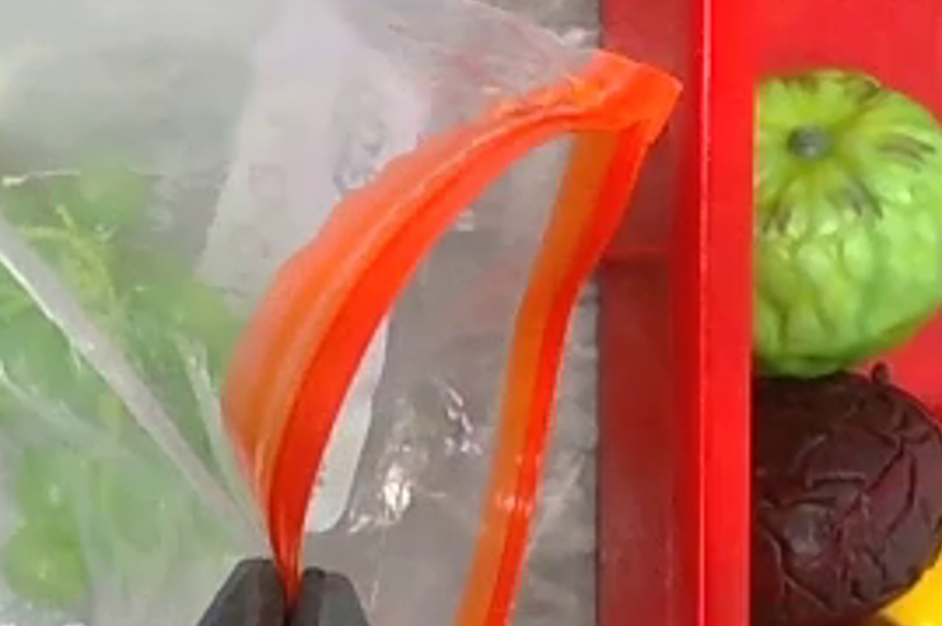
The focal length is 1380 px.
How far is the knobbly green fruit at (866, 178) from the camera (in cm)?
32.2
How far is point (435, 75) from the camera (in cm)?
34.1
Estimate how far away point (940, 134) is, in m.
0.31
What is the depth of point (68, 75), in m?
0.31
